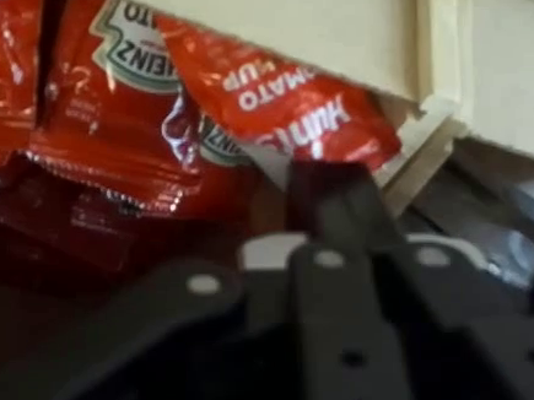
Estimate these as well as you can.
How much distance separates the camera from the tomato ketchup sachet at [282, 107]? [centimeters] Somewhere near 16.9 centimeters.
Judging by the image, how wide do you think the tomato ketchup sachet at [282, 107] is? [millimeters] I'd say 17 millimeters.
